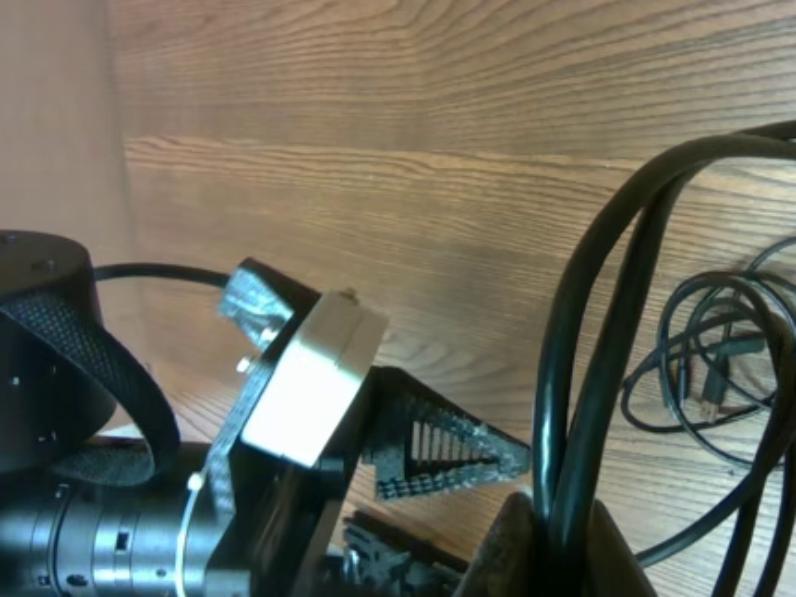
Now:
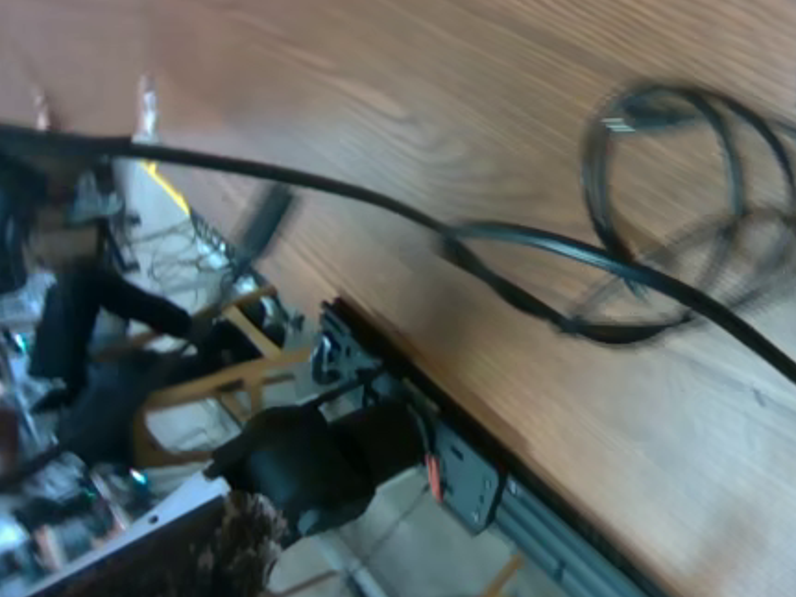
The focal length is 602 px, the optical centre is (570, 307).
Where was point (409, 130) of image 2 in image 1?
[394, 347]
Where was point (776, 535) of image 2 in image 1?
[788, 588]
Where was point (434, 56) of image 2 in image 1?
[404, 286]
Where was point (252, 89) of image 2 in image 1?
[248, 352]
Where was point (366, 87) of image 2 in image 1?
hidden
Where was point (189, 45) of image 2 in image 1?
[185, 331]
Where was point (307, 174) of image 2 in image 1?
hidden
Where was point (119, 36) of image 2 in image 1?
[121, 340]
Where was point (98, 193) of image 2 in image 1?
hidden
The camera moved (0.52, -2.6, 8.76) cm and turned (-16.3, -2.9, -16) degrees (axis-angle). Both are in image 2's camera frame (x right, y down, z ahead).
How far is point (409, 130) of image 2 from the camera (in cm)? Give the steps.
Match in image 1: (394, 347)
Lens distortion: small
Without the rotation = (394, 347) rotated by (16.3, 2.9, 16) degrees = (441, 129)
Shift in x = 441 - 409 = 32 px
Pixels from centre = 441 - 570 = -129 px
Depth = (focal length * move right - pixels from centre * move ahead) / shift = (602 * 0.52 - (-129) * 8.76) / 32 = (313.04 - (-1130.04)) / 32 = 1443.08 / 32 = 45.1 cm
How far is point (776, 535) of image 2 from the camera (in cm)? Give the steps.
Match in image 1: (788, 588)
Lens distortion: small
Without the rotation = (788, 588) rotated by (16.3, 2.9, 16) degrees = (743, 452)
Shift in y = 452 - 535 = -83 px
Pixels from centre = 452 - 307 = 145 px
Depth = (focal length * move down - pixels from centre * move ahead) / shift = (602 * (-2.6) - 145 * 8.76) / (-83) = (-1565.2 - 1270.2) / (-83) = -2835.4 / (-83) = 34.2 cm
